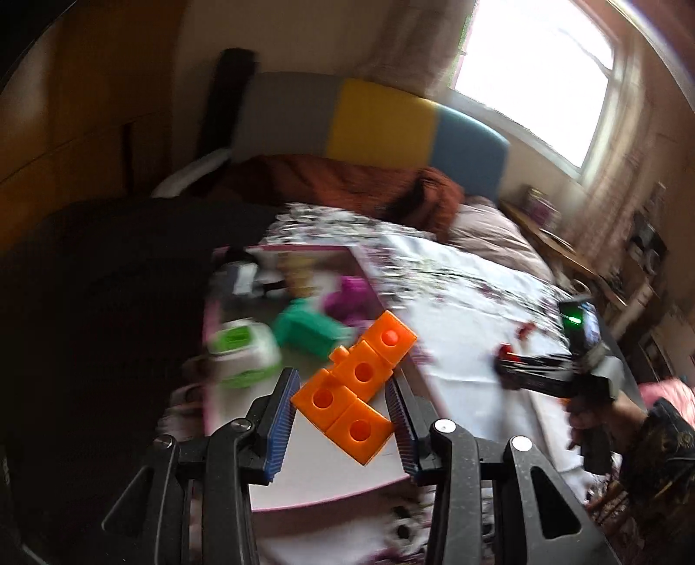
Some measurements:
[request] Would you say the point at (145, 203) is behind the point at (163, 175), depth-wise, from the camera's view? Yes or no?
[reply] no
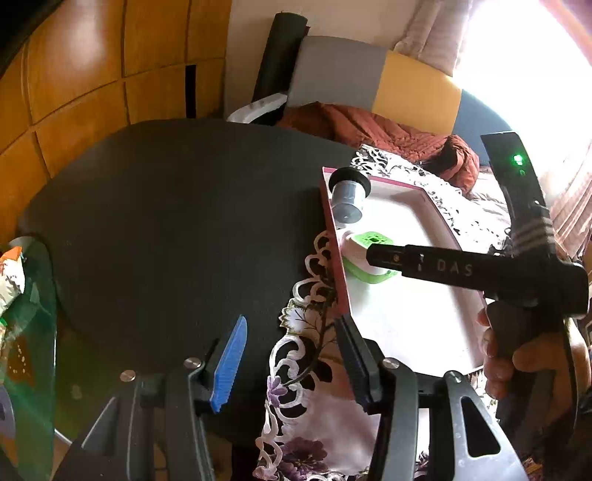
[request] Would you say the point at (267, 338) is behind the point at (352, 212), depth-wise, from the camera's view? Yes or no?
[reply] no
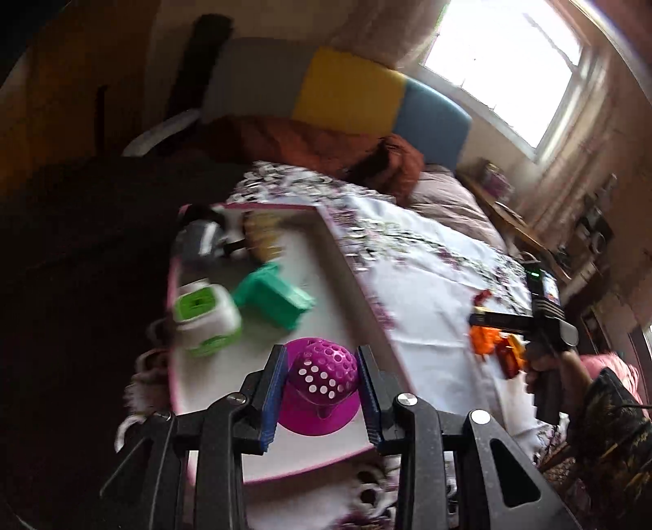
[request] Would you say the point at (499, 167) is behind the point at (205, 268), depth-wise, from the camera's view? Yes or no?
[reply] yes
